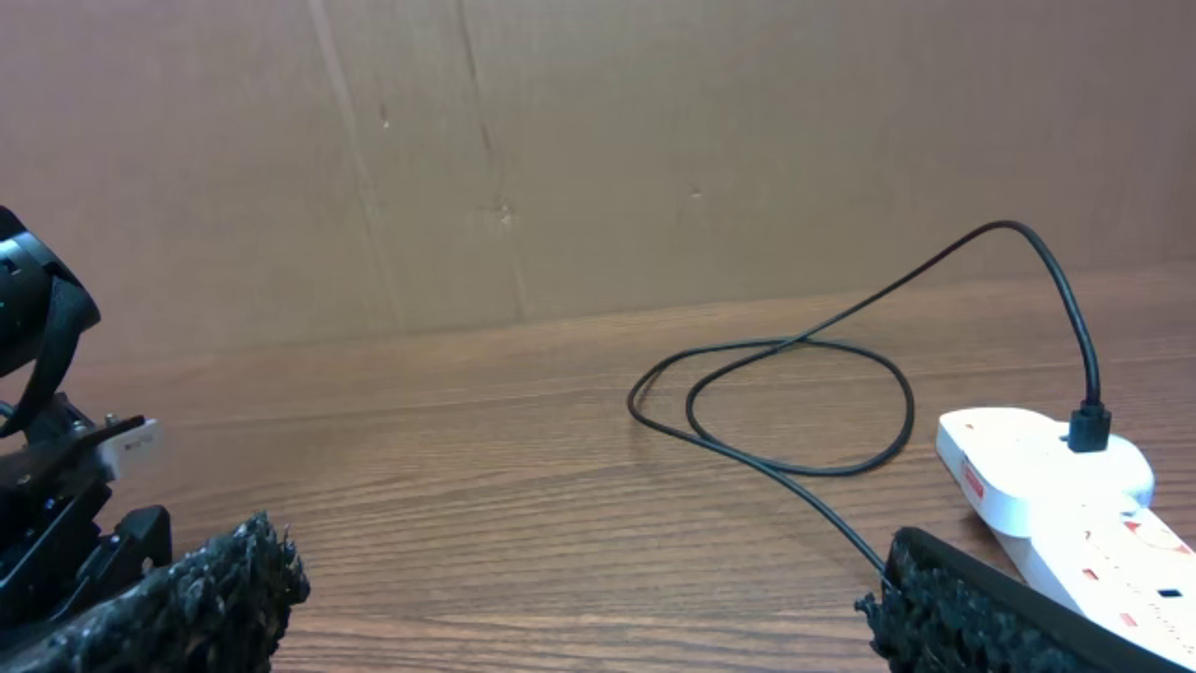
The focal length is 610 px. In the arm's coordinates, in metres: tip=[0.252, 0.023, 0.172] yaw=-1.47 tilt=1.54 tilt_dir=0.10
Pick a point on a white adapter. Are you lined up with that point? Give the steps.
White adapter: at (1060, 501)
Going straight down, the gripper lands: below the picture
Error right in the picture: about 0.189 m
Error up in the picture: about 0.139 m
Picture right, in the arm's axes = (cos(yaw), sin(yaw)) = (cos(-1.47), sin(-1.47)) = (0.101, -0.995)
Picture up, in the arm's axes = (-sin(yaw), cos(yaw)) = (0.995, 0.101)
Move = error right * picture right + error up * picture up = 0.189 * (0.101, -0.995) + 0.139 * (0.995, 0.101) = (0.157, -0.174) m
Target = tip + move = (0.252, 0.023) + (0.157, -0.174) = (0.409, -0.151) m
Length of the move = sqrt(0.157^2 + (-0.174)^2) = 0.234 m
Lined up (within 0.02 m)? 0.234 >= 0.02, so no
